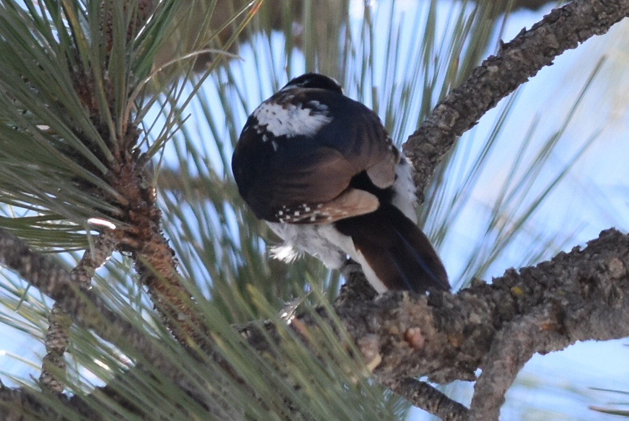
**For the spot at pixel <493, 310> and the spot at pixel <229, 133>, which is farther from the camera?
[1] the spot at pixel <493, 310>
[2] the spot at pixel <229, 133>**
2

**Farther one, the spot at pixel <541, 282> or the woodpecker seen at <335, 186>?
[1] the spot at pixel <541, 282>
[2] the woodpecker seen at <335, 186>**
2

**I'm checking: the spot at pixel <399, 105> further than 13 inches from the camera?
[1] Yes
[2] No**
1

